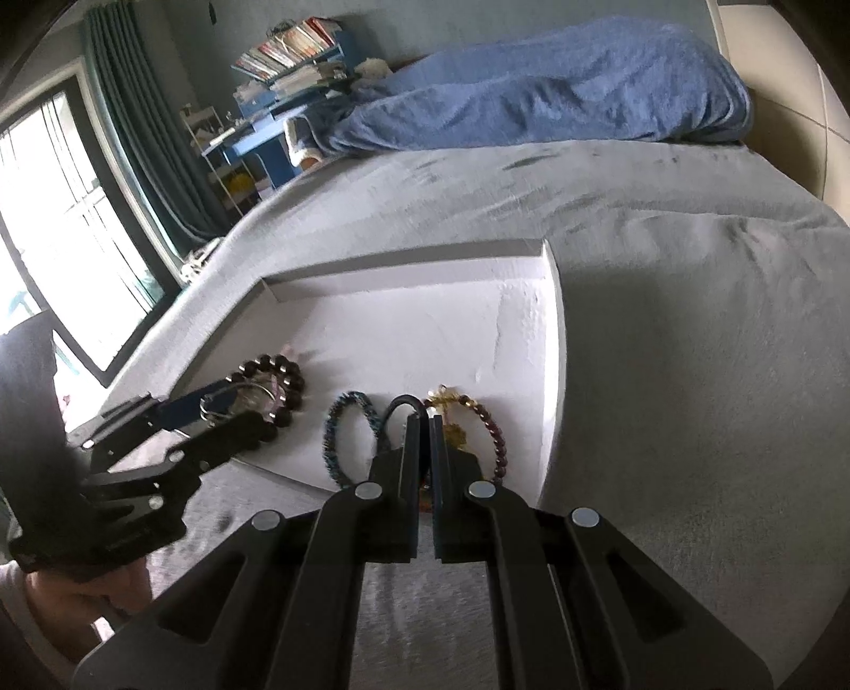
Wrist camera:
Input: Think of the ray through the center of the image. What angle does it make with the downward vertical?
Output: ~48°
